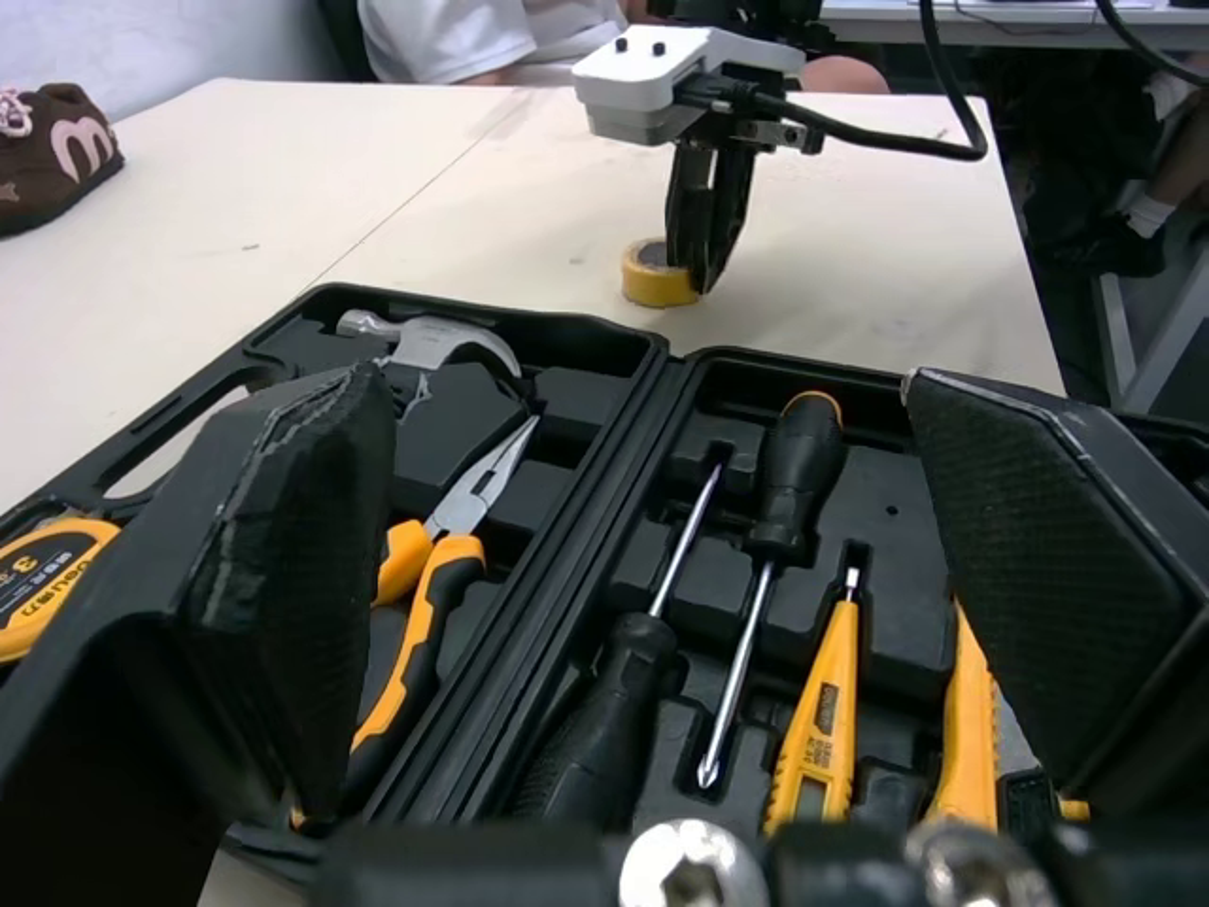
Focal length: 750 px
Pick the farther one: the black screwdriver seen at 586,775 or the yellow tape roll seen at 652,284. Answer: the yellow tape roll
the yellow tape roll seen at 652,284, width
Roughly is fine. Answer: 0.03 meters
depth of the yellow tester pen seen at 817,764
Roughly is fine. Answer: 0.19 meters
